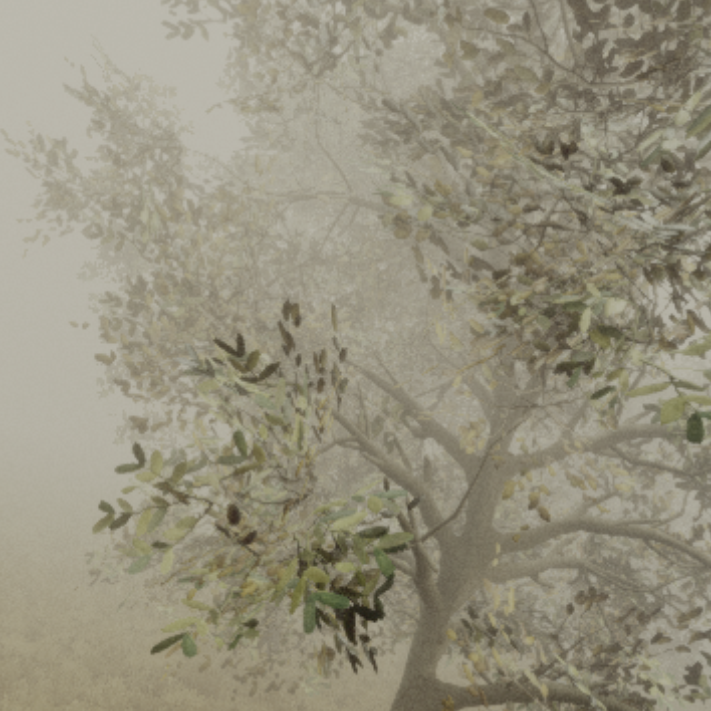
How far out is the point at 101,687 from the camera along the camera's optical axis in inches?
429

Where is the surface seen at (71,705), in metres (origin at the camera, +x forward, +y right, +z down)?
(9.83, -4.31, 5.32)

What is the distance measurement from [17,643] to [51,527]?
38.2 ft

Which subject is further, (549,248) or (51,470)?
(51,470)

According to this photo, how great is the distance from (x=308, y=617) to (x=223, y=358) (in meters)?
2.37

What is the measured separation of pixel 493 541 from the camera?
836cm

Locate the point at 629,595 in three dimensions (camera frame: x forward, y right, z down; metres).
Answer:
(10.86, 4.64, 4.05)

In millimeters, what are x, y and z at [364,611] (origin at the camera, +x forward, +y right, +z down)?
(3498, 52, 1388)

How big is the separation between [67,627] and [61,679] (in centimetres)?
269

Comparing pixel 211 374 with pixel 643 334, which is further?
pixel 643 334

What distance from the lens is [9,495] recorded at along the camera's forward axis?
1040 inches

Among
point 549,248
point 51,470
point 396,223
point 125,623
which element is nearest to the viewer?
point 549,248

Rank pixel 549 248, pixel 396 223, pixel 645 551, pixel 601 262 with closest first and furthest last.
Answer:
1. pixel 601 262
2. pixel 549 248
3. pixel 396 223
4. pixel 645 551

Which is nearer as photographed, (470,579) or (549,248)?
(549,248)

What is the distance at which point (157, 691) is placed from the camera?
39.8 ft

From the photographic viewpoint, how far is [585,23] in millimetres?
4019

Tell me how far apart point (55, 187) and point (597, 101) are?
8.13m

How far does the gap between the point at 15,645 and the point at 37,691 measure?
2.23 meters

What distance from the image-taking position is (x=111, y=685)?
10.6 meters

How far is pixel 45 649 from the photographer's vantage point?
1136cm
